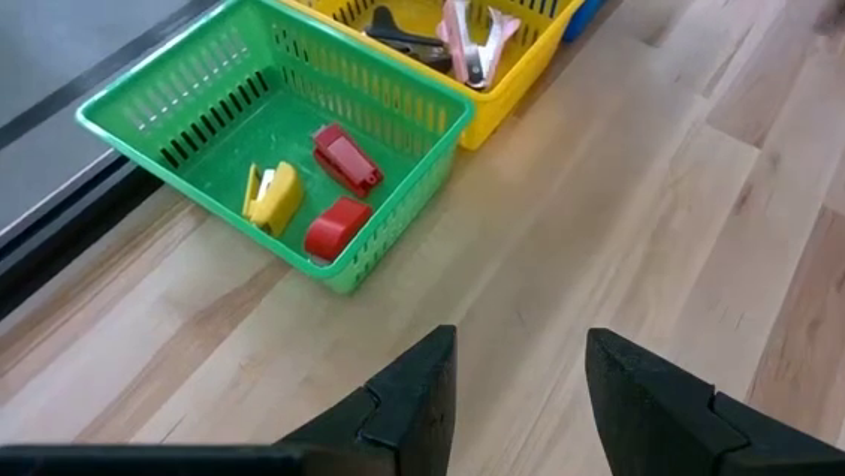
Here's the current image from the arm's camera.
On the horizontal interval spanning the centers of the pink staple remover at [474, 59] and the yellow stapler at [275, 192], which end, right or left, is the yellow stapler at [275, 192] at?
left

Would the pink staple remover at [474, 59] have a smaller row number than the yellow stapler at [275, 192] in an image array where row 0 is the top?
yes

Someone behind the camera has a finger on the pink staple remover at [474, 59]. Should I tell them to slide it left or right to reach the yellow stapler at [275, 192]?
left

